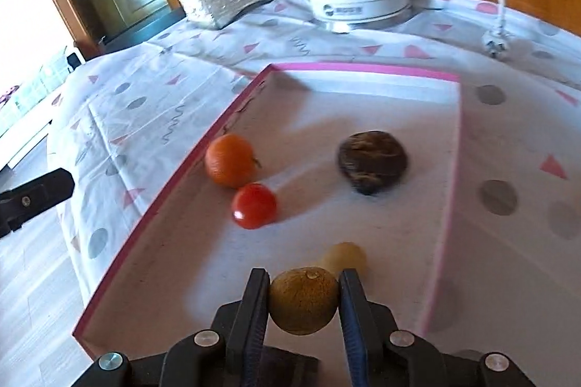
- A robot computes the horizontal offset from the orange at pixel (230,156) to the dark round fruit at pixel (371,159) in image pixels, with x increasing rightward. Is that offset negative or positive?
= positive
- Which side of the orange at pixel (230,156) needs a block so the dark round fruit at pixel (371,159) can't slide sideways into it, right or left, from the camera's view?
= right
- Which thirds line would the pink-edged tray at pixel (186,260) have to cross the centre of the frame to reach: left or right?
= right
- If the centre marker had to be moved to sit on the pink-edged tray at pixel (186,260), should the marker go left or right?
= left
